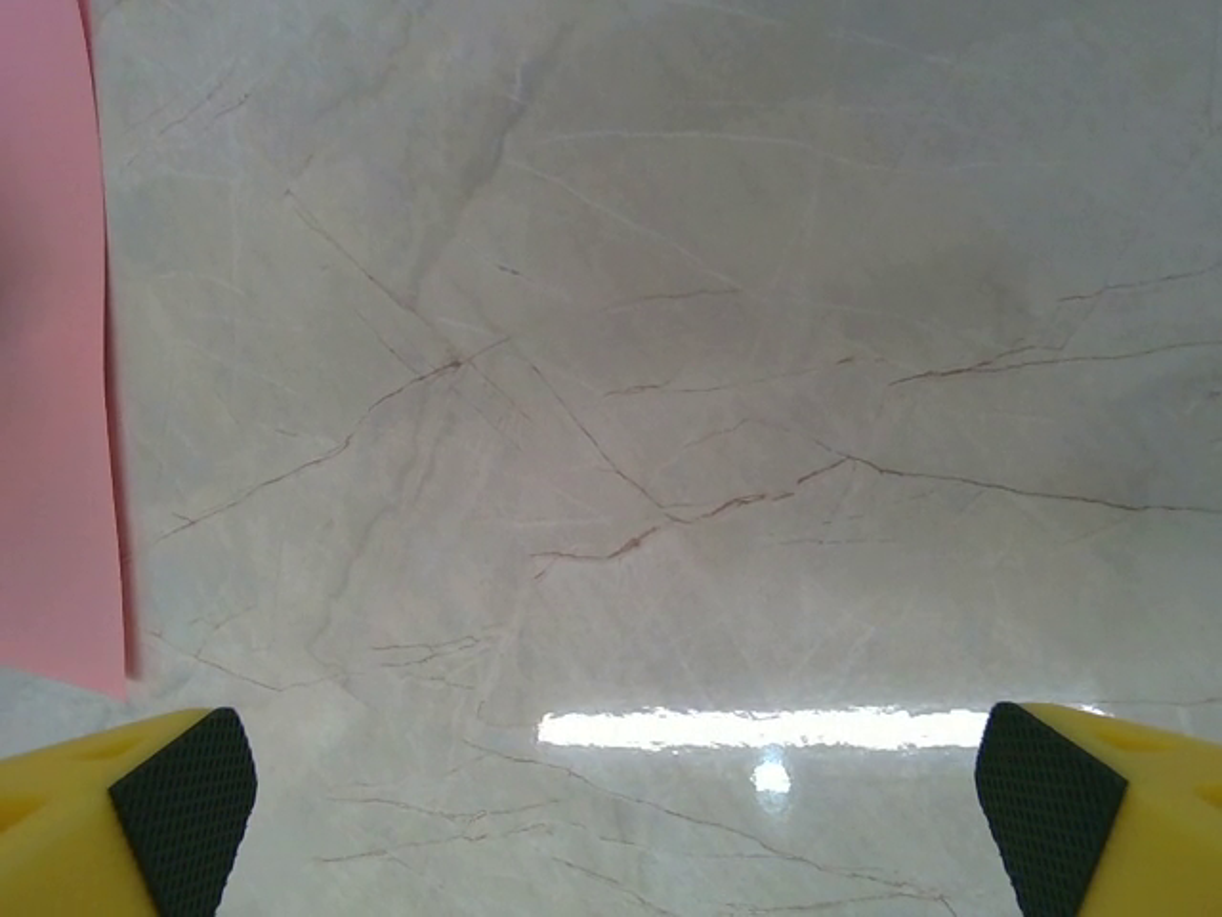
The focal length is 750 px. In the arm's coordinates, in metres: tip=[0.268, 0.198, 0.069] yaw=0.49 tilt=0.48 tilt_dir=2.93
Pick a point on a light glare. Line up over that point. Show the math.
Light glare: at (766, 726)
Spot straight below the gripper: (726, 594)
Offset right in the image ≈ 0.008 m
Offset up in the image ≈ -0.027 m
Image right, in the arm's axes = (cos(yaw), sin(yaw)) = (cos(0.49), sin(0.49)) = (0.882, 0.471)
Image up, in the arm's axes = (-sin(yaw), cos(yaw)) = (-0.471, 0.882)
Move = offset right · image right + offset up · image up = 0.008 · (0.882, 0.471) + (-0.027) · (-0.471, 0.882) = (0.020, -0.020) m
Goal = tip + move = (0.268, 0.198) + (0.020, -0.020) = (0.288, 0.178) m
Length of the move = √(0.020² + (-0.020)²) = 0.028 m
Lined up before moving (within 0.02 m)? 0.028 ≥ 0.02, so no
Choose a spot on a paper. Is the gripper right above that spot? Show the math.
Paper: at (54, 384)
Spot straight below the gripper: (726, 594)
Offset right in the image ≈ -0.195 m
Offset up in the image ≈ 0.040 m
Image right, in the arm's axes = (cos(yaw), sin(yaw)) = (cos(0.49), sin(0.49)) = (0.882, 0.471)
Image up, in the arm's axes = (-sin(yaw), cos(yaw)) = (-0.471, 0.882)
Move = offset right · image right + offset up · image up = -0.195 · (0.882, 0.471) + 0.040 · (-0.471, 0.882) = (-0.191, -0.057) m
Goal = tip + move = (0.268, 0.198) + (-0.191, -0.057) = (0.077, 0.141) m
Length of the move = √((-0.191)² + (-0.057)²) = 0.199 m
Lined up (within 0.02 m)? 0.199 ≥ 0.02, so no
